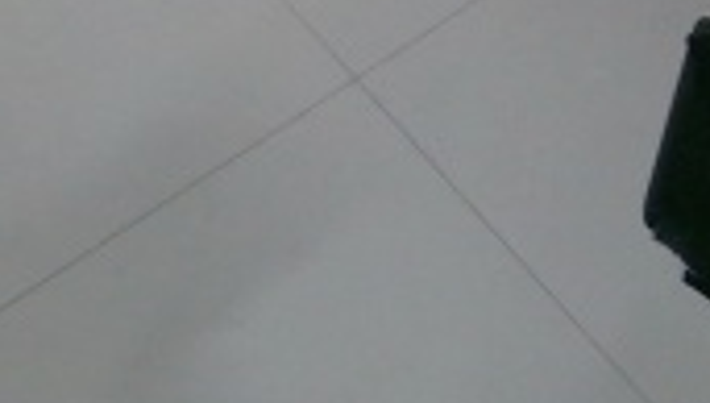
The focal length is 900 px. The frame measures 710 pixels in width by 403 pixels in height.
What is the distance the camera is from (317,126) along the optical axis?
8.64 inches

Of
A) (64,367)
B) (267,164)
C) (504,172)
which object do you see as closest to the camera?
(64,367)

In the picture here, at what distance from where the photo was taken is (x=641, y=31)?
0.265 m

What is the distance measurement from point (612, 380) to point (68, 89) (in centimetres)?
13.7

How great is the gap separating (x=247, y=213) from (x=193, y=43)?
0.046m

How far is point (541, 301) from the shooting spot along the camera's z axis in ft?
0.722

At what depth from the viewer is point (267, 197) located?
0.207 metres

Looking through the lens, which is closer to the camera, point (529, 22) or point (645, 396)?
point (645, 396)

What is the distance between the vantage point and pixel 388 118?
0.227 metres

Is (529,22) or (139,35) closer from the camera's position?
(139,35)

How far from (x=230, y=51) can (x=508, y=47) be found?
75 millimetres

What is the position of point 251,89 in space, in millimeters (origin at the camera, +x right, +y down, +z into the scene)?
(-25, -27, 218)

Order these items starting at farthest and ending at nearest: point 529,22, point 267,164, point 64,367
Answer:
point 529,22
point 267,164
point 64,367

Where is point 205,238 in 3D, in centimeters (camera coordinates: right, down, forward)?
(-3.3, 0.8, 19.8)

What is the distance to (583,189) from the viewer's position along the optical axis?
23.7 cm

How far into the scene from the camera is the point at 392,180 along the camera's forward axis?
0.220 metres

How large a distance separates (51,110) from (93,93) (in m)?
0.011

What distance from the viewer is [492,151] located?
0.764ft

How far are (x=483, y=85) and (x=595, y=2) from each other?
4.8 cm

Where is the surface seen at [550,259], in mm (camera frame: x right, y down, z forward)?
(43, 13, 226)

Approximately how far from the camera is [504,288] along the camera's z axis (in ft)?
0.715

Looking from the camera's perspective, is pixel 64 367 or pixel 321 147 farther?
pixel 321 147

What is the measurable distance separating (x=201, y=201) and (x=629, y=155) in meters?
0.111
